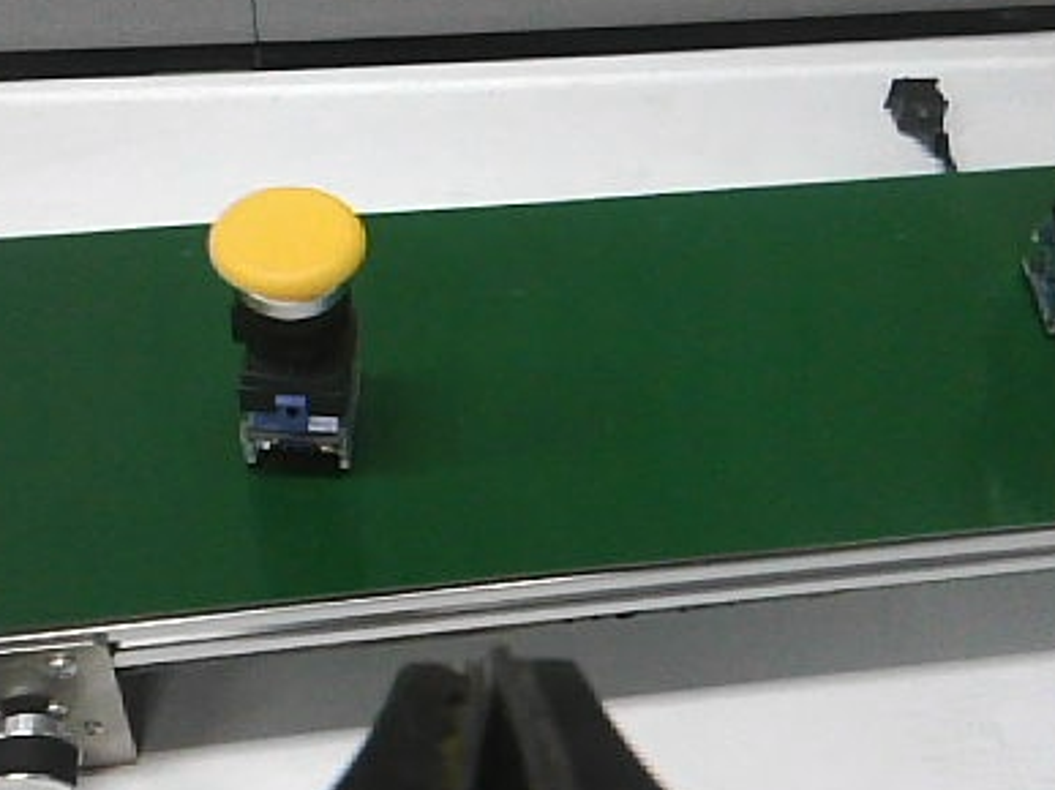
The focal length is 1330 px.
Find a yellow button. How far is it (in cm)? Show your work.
Position in the image: (287, 243)
Opposite edges: (208, 245), (363, 245)
Apparent span = 363 − 208 = 155 px
Real span ≈ 3.7 cm
Depth = focal length × real span / apparent span = 1330 × 3.7 / 155 = 31.7 cm
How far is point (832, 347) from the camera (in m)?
0.411
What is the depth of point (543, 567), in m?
0.357
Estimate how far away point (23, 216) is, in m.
0.533
